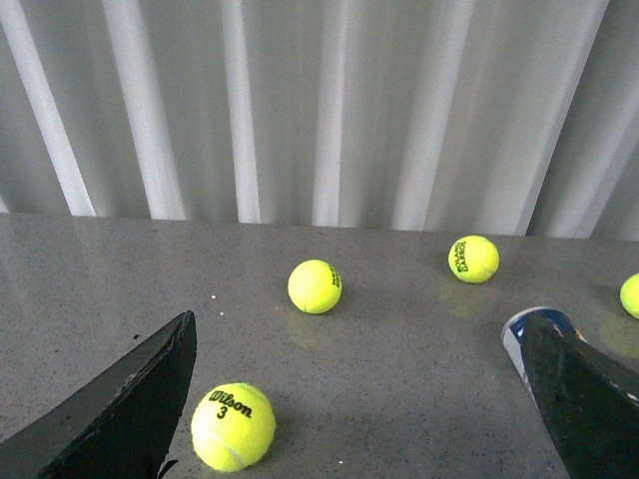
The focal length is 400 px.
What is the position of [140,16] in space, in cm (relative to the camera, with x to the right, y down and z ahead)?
(-23.6, -30.2, 52.1)

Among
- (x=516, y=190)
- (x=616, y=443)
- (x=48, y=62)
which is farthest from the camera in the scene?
(x=516, y=190)

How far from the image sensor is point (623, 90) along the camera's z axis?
0.593m

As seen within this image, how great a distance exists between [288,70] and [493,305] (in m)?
0.449

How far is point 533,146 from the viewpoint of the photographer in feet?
2.084

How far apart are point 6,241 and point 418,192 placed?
66.6 cm

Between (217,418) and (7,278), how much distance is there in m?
0.424

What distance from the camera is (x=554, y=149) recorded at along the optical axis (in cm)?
63.7

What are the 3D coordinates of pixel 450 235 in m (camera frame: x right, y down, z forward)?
(0.238, -0.019, 0.722)

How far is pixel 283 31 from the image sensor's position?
552 mm

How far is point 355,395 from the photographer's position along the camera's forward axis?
1.349 feet

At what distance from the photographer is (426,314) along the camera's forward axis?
0.527m

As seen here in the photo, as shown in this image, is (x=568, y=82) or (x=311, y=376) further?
(x=568, y=82)

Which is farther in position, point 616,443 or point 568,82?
point 568,82

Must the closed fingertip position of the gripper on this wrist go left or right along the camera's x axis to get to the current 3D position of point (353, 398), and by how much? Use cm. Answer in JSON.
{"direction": "right", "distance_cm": 2.7}

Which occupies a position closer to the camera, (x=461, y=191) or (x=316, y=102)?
(x=316, y=102)

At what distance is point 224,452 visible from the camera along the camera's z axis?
307 mm

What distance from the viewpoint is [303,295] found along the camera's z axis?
1.590 ft

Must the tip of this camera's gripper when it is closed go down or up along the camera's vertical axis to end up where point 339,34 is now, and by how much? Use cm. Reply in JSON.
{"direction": "up", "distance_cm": 30.7}

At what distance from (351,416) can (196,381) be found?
16.4cm

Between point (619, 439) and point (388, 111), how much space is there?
604 mm

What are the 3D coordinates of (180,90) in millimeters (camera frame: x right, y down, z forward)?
(-211, -236, 601)

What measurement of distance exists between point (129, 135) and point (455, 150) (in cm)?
53.0

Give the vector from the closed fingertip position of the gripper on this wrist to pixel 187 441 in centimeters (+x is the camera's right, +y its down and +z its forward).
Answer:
(-12.8, 15.5, 25.4)

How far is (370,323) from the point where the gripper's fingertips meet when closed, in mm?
416

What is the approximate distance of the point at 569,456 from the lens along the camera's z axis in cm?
8.4

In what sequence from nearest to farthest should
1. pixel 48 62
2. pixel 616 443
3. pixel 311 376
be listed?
pixel 616 443 → pixel 311 376 → pixel 48 62
